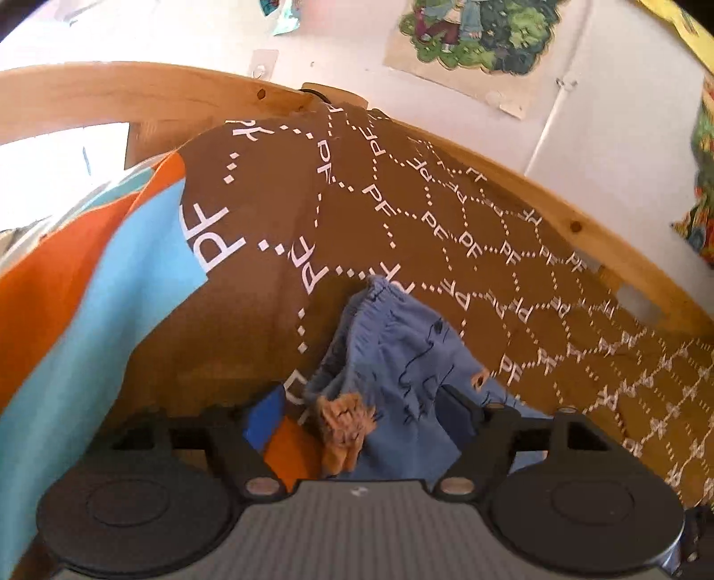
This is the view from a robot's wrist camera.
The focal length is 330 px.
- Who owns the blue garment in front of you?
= I can't tell who owns it from a photo.
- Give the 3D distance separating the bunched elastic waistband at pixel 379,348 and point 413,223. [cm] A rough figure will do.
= 14
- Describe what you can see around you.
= A crumpled blue garment lies against brown fabric printed with pale letters and dots, just beyond my dark gripper. Wooden rails run along the edges of the fabric, and striped cloth in orange and light blue hangs on the left. Behind it is a pale wall with colourful pictures on it.
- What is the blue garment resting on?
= Brown fabric with a pale letter pattern
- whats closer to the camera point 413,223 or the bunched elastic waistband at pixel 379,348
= bunched elastic waistband at pixel 379,348
